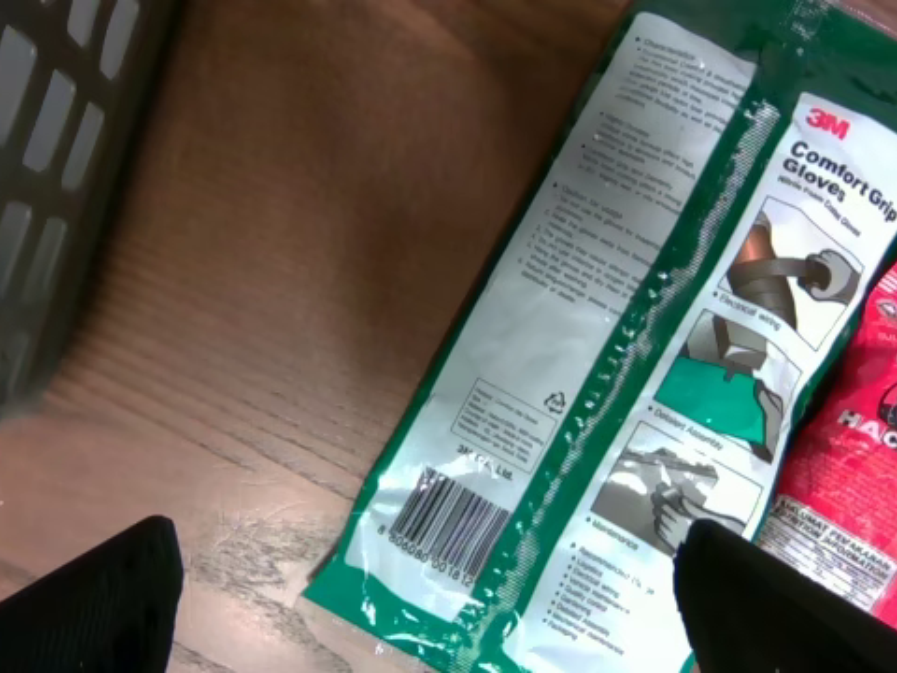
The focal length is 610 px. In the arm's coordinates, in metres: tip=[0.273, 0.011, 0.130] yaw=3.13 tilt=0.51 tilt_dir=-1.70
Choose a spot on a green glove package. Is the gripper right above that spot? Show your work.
Green glove package: at (763, 139)
Where the gripper would land: (397, 445)
Gap right in the picture ≈ 0.135 m
Gap up in the picture ≈ 0.117 m
Picture right, in the arm's axes = (cos(yaw), sin(yaw)) = (cos(3.13), sin(3.13)) = (-1.000, 0.012)
Picture up, in the arm's axes = (-sin(yaw), cos(yaw)) = (-0.012, -1.000)
Move = gap right × picture right + gap up × picture up = 0.135 × (-1.000, 0.012) + 0.117 × (-0.012, -1.000) = (-0.136, -0.115) m
Goal = tip + move = (0.273, 0.011) + (-0.136, -0.115) = (0.137, -0.104) m
Length of the move = √((-0.136)² + (-0.115)²) = 0.178 m
Lined up (within 0.02 m)? 0.178 ≥ 0.02, so no
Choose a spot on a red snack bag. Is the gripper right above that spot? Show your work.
Red snack bag: at (892, 524)
Where the gripper would land: (397, 445)
Gap right in the picture ≈ 0.172 m
Gap up in the picture ≈ -0.023 m
Picture right, in the arm's axes = (cos(yaw), sin(yaw)) = (cos(3.13), sin(3.13)) = (-1.000, 0.012)
Picture up, in the arm's axes = (-sin(yaw), cos(yaw)) = (-0.012, -1.000)
Move = gap right × picture right + gap up × picture up = 0.172 × (-1.000, 0.012) + (-0.023) × (-0.012, -1.000) = (-0.172, 0.025) m
Goal = tip + move = (0.273, 0.011) + (-0.172, 0.025) = (0.101, 0.036) m
Length of the move = √((-0.172)² + 0.025²) = 0.174 m
Lined up (within 0.02 m)? 0.174 ≥ 0.02, so no
